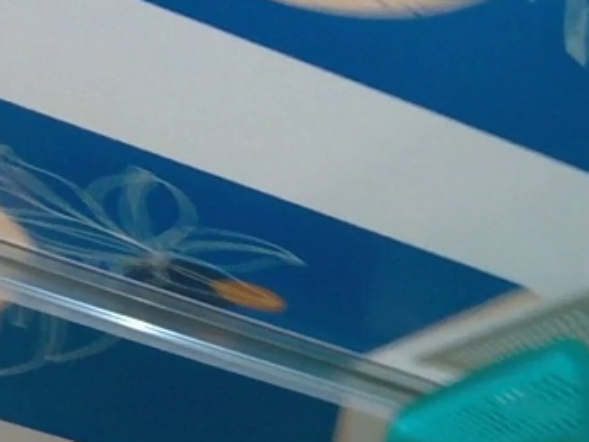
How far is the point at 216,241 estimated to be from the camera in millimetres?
485

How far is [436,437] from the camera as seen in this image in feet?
1.914

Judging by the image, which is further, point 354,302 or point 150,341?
point 150,341

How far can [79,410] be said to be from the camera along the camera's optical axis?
59.7cm

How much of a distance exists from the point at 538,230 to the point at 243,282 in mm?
248

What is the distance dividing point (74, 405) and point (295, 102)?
403 millimetres

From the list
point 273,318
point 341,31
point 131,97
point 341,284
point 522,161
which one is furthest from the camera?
point 273,318

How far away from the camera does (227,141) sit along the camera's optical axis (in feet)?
1.179

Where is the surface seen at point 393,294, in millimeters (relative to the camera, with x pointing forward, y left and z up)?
(499, -69, -53)

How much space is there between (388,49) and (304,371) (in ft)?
1.431

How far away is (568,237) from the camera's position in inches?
14.48

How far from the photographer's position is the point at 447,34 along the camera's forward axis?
0.839 ft

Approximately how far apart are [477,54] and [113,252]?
1.219 feet

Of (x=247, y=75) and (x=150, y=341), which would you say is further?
(x=150, y=341)

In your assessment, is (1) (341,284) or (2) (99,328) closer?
(1) (341,284)

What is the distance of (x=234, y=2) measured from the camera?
0.870ft

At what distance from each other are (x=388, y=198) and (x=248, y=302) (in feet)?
0.798

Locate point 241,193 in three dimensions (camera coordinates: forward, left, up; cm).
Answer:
(40.9, 3.1, 1.6)

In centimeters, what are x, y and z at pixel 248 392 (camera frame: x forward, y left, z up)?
(64.7, 4.3, -16.1)

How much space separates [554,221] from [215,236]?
221 millimetres

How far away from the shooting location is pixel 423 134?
314 mm

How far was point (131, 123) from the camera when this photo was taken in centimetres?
36.5

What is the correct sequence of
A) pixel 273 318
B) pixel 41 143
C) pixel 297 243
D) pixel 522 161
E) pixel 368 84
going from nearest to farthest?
1. pixel 368 84
2. pixel 522 161
3. pixel 41 143
4. pixel 297 243
5. pixel 273 318
